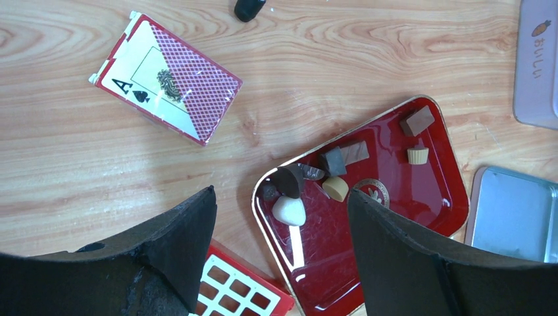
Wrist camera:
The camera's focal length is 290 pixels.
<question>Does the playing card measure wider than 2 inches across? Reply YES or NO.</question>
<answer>YES</answer>
